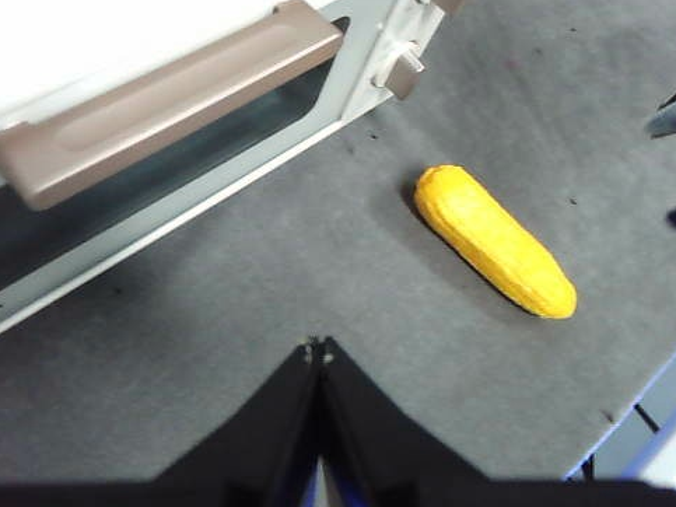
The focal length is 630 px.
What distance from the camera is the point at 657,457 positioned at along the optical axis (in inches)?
17.32

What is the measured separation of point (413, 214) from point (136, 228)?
201 millimetres

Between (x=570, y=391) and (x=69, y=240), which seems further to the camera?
(x=570, y=391)

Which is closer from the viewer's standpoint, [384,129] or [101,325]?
[101,325]

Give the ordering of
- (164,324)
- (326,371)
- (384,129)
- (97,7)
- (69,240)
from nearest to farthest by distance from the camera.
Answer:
(326,371) → (97,7) → (69,240) → (164,324) → (384,129)

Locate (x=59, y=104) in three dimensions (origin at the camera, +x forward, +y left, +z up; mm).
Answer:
(205, 91, 49)

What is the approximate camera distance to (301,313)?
1.330ft

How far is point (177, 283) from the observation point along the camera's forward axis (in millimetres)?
392

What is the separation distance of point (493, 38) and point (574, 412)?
317mm

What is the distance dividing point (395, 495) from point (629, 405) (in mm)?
430

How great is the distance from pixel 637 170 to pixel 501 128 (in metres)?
0.121

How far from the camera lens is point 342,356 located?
0.388 feet

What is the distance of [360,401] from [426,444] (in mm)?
16

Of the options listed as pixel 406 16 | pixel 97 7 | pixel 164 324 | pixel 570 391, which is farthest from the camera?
pixel 570 391

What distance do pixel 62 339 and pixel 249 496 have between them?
0.329 m

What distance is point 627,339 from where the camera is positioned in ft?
1.520

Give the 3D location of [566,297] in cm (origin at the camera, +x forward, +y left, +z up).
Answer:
(43.8, -15.4, -3.0)

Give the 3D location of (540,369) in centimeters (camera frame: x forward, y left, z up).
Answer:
(43.5, -13.6, -7.7)

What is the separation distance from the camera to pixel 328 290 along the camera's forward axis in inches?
16.41

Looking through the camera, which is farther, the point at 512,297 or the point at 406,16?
the point at 512,297

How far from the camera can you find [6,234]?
25.7cm

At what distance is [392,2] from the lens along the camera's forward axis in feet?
1.072

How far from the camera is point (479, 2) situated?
22.32 inches
